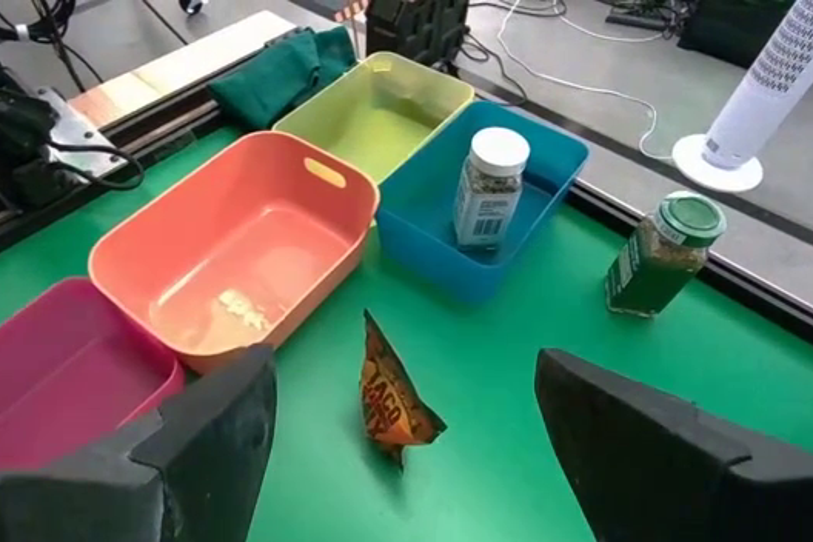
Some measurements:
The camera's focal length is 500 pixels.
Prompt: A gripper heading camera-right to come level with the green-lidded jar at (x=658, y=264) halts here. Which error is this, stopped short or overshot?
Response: Stopped short.

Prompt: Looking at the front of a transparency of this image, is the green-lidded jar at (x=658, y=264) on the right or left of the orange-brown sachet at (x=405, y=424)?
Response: Right.

